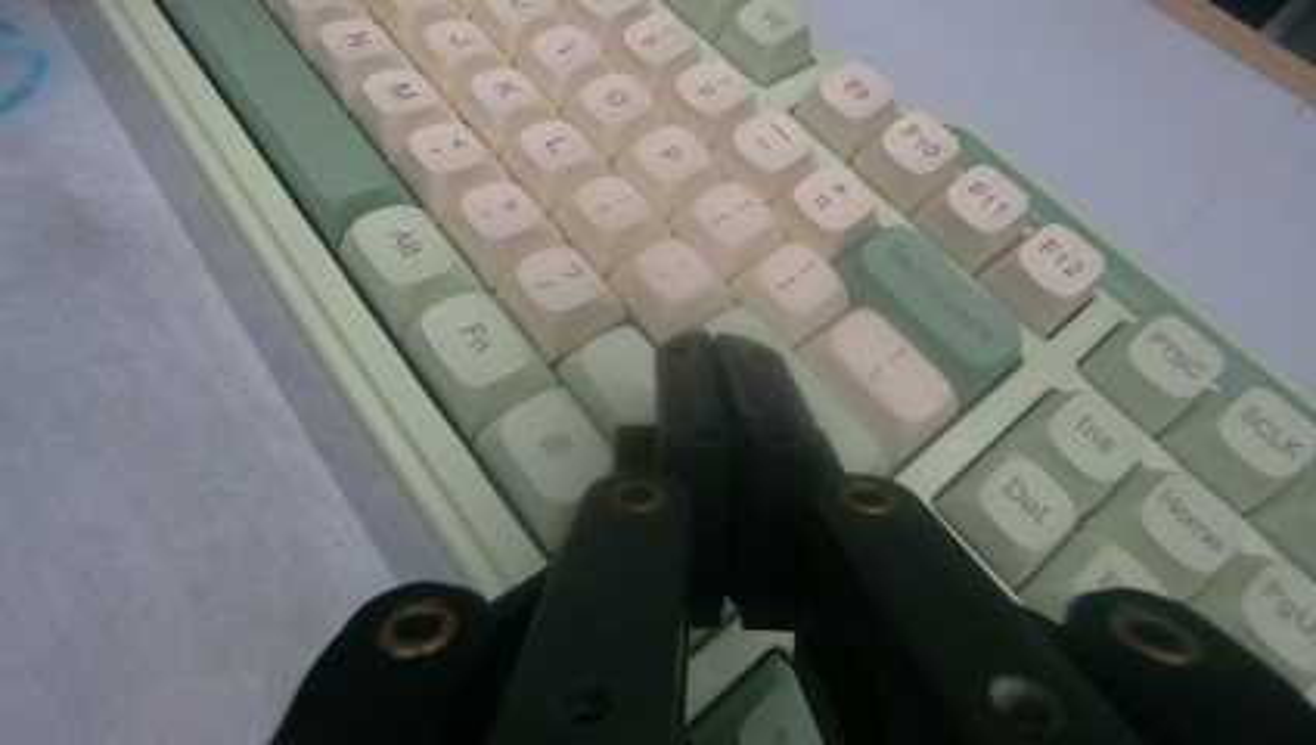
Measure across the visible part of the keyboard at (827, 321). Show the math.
Actual size ~ 20.5 cm
Edge pixels: (254, 248), (1282, 379)
Size in the image = sqrt((1282 - 254)**2 + (379 - 248)**2) = 1036 px
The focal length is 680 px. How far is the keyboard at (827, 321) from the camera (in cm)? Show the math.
Distance from the camera = focal length * actual size / size in the image = 680 * 20.5 / 1036 = 13.5 cm
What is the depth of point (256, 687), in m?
0.106
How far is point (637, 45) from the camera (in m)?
0.152
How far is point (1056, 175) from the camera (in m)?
0.213
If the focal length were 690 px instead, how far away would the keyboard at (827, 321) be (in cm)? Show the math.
Distance from the camera = focal length * actual size / size in the image = 690 * 20.5 / 1036 = 13.7 cm
